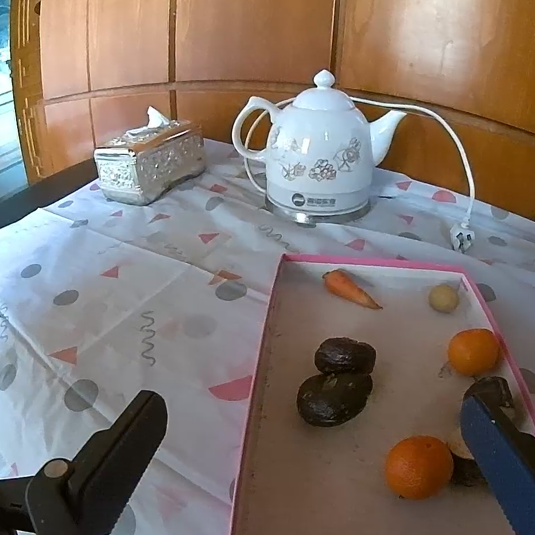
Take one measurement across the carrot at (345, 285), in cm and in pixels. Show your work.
Real span ≈ 5.5 cm
Edges: (323, 275), (376, 301)
Span in the image = √((376 − 323)² + (301 − 275)²) = 59 px
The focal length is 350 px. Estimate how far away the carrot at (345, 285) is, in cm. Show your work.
Distance = focal length × real span / span in the image = 350 × 5.5 / 59 = 32.6 cm
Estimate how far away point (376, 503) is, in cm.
17.7
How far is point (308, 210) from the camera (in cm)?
45.3
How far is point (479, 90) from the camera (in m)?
0.424
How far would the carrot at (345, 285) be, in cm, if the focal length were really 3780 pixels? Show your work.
Distance = focal length × real span / span in the image = 3780 × 5.5 / 59 = 352.4 cm
